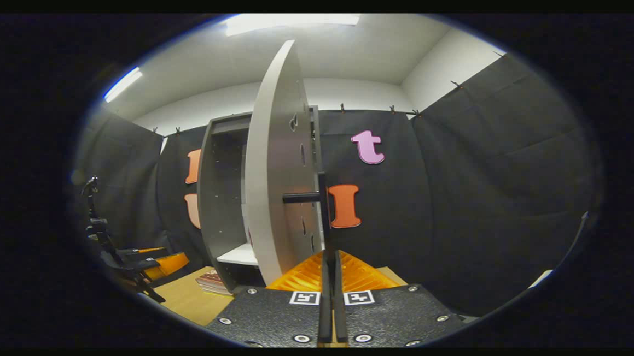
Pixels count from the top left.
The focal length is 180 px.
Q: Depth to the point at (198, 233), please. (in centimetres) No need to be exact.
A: approx. 95 centimetres
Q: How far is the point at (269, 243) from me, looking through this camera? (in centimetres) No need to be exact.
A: approx. 10 centimetres
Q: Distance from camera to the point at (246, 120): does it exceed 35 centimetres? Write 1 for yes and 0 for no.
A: 1
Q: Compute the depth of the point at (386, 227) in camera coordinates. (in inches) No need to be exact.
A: approx. 38 inches
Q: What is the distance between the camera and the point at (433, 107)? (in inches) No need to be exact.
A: approx. 36 inches
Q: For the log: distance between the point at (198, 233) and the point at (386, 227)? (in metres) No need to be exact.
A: approx. 1.27 metres
